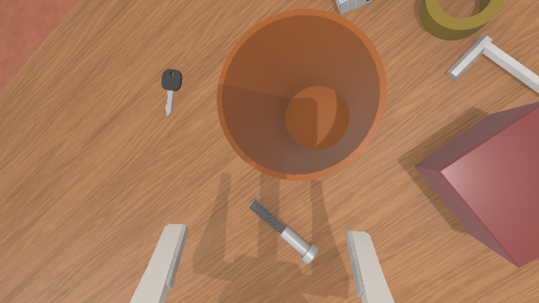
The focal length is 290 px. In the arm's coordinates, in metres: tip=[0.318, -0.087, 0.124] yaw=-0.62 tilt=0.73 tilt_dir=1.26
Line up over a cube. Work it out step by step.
Cube: at (493, 181)
Where the gripper would land, going straight down: (309, 188)
Offset right in the image ≈ 0.105 m
Offset up in the image ≈ 0.021 m
Image right, in the arm's axes = (cos(yaw), sin(yaw)) = (cos(-0.62), sin(-0.62)) = (0.814, -0.581)
Image up, in the arm's axes = (-sin(yaw), cos(yaw)) = (0.581, 0.814)
Move = offset right * image right + offset up * image up = 0.105 * (0.814, -0.581) + 0.021 * (0.581, 0.814) = (0.098, -0.044) m
Goal = tip + move = (0.318, -0.087) + (0.098, -0.044) = (0.416, -0.131) m
Distance to move = sqrt(0.098^2 + (-0.044)^2) = 0.107 m
Lined up before the move (within 0.02 m)? 0.107 >= 0.02, so no
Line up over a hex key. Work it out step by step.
Hex key: at (498, 58)
Where the gripper would land, going straight down: (309, 188)
Offset right in the image ≈ 0.127 m
Offset up in the image ≈ 0.101 m
Image right, in the arm's axes = (cos(yaw), sin(yaw)) = (cos(-0.62), sin(-0.62)) = (0.814, -0.581)
Image up, in the arm's axes = (-sin(yaw), cos(yaw)) = (0.581, 0.814)
Move = offset right * image right + offset up * image up = 0.127 * (0.814, -0.581) + 0.101 * (0.581, 0.814) = (0.162, 0.008) m
Goal = tip + move = (0.318, -0.087) + (0.162, 0.008) = (0.480, -0.079) m
Distance to move = sqrt(0.162^2 + 0.008^2) = 0.162 m
Lined up before the move (within 0.02 m)? 0.162 >= 0.02, so no
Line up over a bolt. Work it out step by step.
Bolt: at (285, 233)
Where the gripper would land, going straight down: (309, 188)
Offset right in the image ≈ -0.015 m
Offset up in the image ≈ -0.035 m
Image right, in the arm's axes = (cos(yaw), sin(yaw)) = (cos(-0.62), sin(-0.62)) = (0.814, -0.581)
Image up, in the arm's axes = (-sin(yaw), cos(yaw)) = (0.581, 0.814)
Move = offset right * image right + offset up * image up = -0.015 * (0.814, -0.581) + (-0.035) * (0.581, 0.814) = (-0.033, -0.020) m
Goal = tip + move = (0.318, -0.087) + (-0.033, -0.020) = (0.285, -0.107) m
Distance to move = sqrt((-0.033)^2 + (-0.020)^2) = 0.039 m
Lined up before the move (within 0.02 m)? 0.039 >= 0.02, so no
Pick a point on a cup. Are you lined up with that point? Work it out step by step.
Cup: at (301, 94)
Where the gripper would land, going straight down: (309, 188)
Offset right in the image ≈ -0.009 m
Offset up in the image ≈ 0.077 m
Image right, in the arm's axes = (cos(yaw), sin(yaw)) = (cos(-0.62), sin(-0.62)) = (0.814, -0.581)
Image up, in the arm's axes = (-sin(yaw), cos(yaw)) = (0.581, 0.814)
Move = offset right * image right + offset up * image up = -0.009 * (0.814, -0.581) + 0.077 * (0.581, 0.814) = (0.037, 0.068) m
Goal = tip + move = (0.318, -0.087) + (0.037, 0.068) = (0.355, -0.019) m
Distance to move = sqrt(0.037^2 + 0.068^2) = 0.077 m
Lined up (within 0.02 m)? 0.077 >= 0.02, so no
